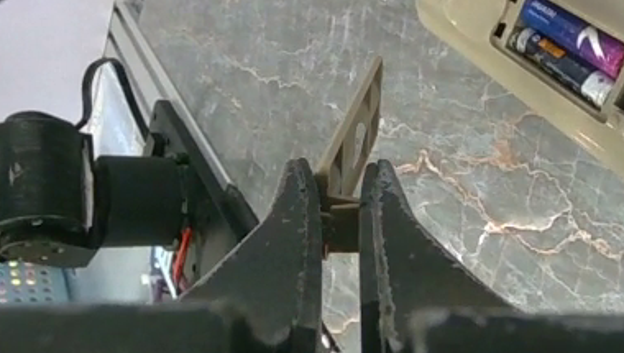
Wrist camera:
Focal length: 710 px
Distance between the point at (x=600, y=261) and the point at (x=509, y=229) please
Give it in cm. 3.9 cm
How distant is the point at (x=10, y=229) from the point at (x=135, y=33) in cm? 29.7 cm
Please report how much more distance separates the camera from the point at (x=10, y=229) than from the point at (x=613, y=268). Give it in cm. 20.4 cm
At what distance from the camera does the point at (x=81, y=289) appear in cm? 77.4 cm
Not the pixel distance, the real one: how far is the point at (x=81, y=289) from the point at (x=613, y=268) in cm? 65.3 cm
